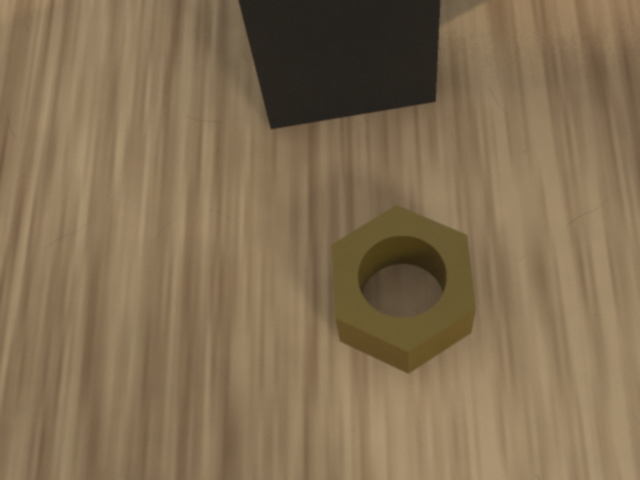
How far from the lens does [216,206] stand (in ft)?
1.000

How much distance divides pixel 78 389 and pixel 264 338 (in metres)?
0.057

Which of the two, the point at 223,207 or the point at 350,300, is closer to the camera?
the point at 350,300

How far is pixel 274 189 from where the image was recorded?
0.306m

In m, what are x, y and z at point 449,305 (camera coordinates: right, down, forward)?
(0.035, 0.018, 0.263)

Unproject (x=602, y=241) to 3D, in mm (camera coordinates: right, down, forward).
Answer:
(85, 0, 289)

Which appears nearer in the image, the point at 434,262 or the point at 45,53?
the point at 434,262

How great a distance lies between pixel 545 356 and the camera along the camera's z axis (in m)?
0.276

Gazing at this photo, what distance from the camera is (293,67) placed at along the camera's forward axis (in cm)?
28.5

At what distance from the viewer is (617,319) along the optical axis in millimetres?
278

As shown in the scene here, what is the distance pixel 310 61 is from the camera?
28.4 cm

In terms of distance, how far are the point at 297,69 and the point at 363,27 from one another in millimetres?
25

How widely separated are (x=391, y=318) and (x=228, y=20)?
13.2 cm

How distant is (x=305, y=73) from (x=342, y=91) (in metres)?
0.017

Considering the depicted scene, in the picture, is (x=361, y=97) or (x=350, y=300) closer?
(x=350, y=300)

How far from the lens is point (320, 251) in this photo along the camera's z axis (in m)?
0.295

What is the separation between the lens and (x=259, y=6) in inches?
10.16
